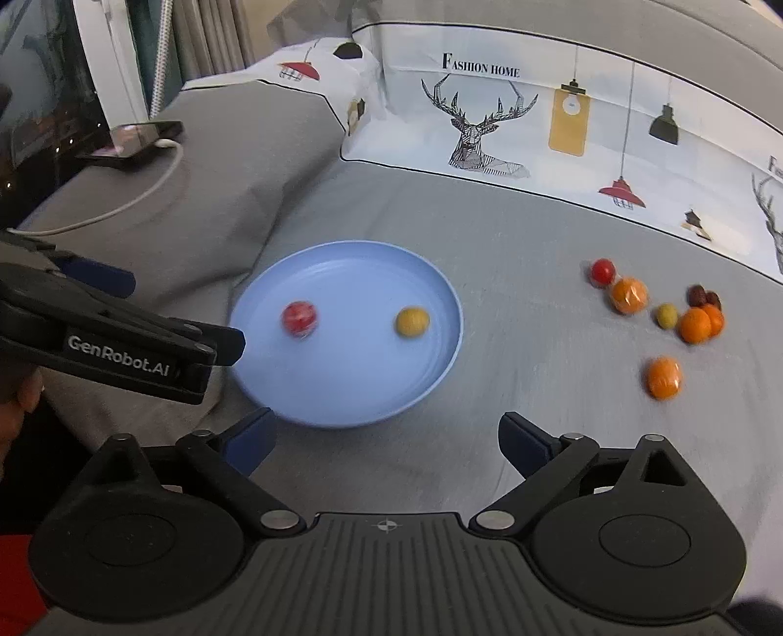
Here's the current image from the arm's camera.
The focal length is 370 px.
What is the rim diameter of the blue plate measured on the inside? roughly 19.0 cm
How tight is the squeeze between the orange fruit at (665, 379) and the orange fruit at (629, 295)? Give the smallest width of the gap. roughly 6.1 cm
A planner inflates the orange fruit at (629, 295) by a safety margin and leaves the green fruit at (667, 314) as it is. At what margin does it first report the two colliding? roughly 1.9 cm
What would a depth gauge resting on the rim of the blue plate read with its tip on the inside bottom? roughly 2.0 cm
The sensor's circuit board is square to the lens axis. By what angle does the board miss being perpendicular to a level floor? roughly 50 degrees
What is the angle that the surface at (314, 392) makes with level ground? roughly 7 degrees
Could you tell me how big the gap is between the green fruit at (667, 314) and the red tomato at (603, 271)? roughly 6.0 cm
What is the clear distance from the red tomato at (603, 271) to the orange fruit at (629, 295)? roughly 1.6 cm
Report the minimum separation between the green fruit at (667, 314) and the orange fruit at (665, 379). roughly 5.8 cm
